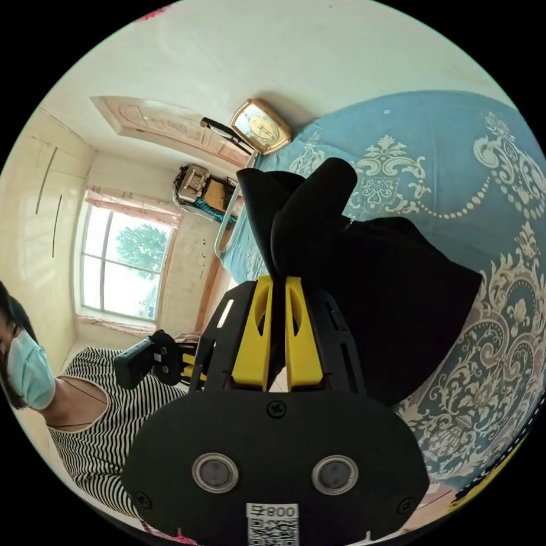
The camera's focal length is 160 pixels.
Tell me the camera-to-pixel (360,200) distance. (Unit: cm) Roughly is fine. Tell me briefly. Seen from the camera, pixel (360,200) lies at a depth of 37 centimetres.
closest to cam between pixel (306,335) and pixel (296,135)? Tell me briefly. Between pixel (306,335) and pixel (296,135), the one that comes first in depth is pixel (306,335).
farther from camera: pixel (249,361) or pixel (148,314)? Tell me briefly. Between pixel (249,361) and pixel (148,314), the one lying at greater depth is pixel (148,314).
